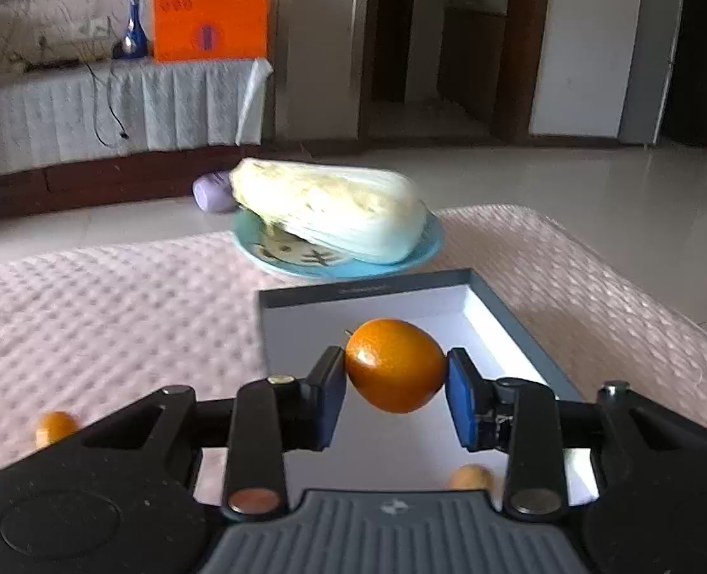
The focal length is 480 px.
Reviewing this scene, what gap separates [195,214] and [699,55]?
12.711 feet

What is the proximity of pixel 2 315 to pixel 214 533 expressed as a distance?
0.421 m

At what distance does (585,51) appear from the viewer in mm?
2303

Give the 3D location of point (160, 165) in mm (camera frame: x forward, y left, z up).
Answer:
(1587, 704, 425)

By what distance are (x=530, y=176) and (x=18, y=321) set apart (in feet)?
7.556

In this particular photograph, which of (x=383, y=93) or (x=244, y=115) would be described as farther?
(x=383, y=93)

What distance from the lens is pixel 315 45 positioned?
74.51 inches

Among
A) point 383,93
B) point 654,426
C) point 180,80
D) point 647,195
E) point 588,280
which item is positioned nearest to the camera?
point 654,426

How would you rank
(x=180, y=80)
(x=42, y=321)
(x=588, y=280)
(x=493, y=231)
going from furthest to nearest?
1. (x=180, y=80)
2. (x=493, y=231)
3. (x=588, y=280)
4. (x=42, y=321)

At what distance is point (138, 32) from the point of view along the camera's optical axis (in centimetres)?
152.9

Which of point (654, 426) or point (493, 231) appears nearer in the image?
point (654, 426)

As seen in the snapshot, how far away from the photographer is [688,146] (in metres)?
3.112

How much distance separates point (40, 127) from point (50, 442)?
160.7 centimetres

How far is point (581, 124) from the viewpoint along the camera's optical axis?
8.538 ft

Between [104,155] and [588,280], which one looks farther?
[104,155]

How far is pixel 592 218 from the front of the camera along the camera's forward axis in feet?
6.065

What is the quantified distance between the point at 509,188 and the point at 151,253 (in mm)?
1903

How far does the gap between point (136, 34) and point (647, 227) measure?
89.80 inches

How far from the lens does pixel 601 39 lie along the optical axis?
7.496 feet

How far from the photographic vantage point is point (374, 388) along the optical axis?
0.141 m

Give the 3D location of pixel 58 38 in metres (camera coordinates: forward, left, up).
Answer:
(1.521, 1.277, 0.999)

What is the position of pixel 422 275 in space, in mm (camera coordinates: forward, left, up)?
(370, -53, 9)

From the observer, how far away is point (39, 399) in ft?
0.931
